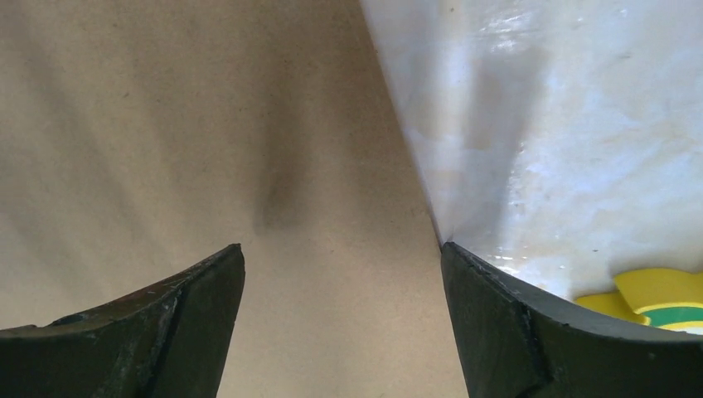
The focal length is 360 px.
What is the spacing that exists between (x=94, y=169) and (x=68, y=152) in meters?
0.013

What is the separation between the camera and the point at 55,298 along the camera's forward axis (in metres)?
0.218

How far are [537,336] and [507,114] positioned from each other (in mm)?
74

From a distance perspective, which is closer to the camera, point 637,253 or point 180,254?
point 637,253

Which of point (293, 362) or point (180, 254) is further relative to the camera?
point (293, 362)

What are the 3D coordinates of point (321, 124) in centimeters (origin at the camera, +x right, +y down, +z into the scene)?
(-1.1, -2.8, 13.3)

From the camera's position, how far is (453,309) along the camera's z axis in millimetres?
132

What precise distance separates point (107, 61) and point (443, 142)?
0.428 ft

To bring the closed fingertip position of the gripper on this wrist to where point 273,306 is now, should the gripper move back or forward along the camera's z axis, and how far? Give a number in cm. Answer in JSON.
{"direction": "forward", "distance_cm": 3.7}

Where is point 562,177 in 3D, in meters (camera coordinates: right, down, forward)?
(0.075, -0.009, 0.127)

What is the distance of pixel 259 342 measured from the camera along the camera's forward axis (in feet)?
0.669

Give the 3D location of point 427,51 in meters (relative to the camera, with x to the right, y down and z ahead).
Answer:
(0.024, -0.048, 0.114)

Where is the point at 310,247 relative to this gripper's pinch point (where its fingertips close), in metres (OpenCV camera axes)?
(-0.015, 0.000, 0.014)

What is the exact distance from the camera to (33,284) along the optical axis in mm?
215

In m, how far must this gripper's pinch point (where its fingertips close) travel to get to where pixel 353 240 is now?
0.009

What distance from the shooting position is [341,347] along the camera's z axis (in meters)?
0.193

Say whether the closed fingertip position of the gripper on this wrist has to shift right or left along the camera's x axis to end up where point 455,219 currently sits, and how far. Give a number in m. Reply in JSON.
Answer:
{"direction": "right", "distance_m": 0.045}

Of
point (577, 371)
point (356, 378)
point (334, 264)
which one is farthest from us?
point (356, 378)

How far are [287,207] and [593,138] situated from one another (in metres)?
0.116

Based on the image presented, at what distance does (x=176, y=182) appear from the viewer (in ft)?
0.518

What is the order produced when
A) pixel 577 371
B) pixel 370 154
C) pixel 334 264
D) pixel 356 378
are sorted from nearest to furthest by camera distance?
pixel 577 371, pixel 370 154, pixel 334 264, pixel 356 378

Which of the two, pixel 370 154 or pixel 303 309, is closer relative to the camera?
pixel 370 154

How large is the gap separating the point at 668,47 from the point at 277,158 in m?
0.131

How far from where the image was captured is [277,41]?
0.396ft

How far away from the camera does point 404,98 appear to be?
12.3 centimetres

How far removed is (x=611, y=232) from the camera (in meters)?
0.134

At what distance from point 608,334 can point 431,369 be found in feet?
0.475
